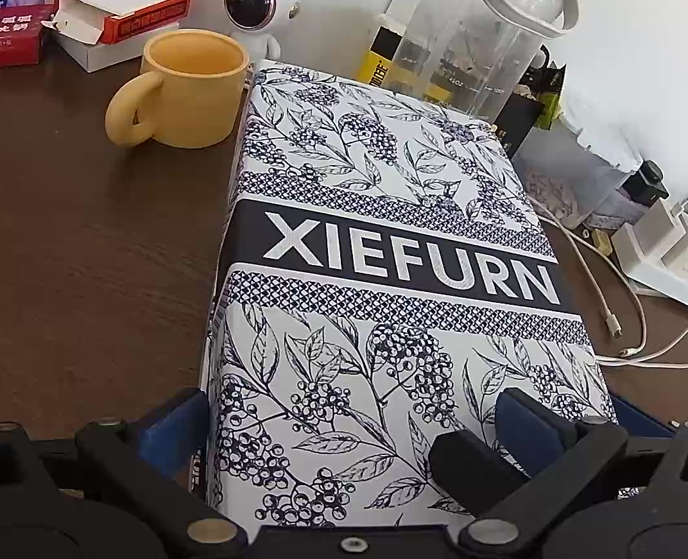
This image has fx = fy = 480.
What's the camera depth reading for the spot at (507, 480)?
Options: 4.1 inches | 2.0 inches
4.1 inches
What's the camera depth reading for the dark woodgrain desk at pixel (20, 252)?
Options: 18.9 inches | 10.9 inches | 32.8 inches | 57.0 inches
10.9 inches
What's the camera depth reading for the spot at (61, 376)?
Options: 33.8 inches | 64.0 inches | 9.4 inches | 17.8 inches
9.4 inches
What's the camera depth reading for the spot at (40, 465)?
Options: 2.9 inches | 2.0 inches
2.9 inches
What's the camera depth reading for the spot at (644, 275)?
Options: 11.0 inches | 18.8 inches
18.8 inches
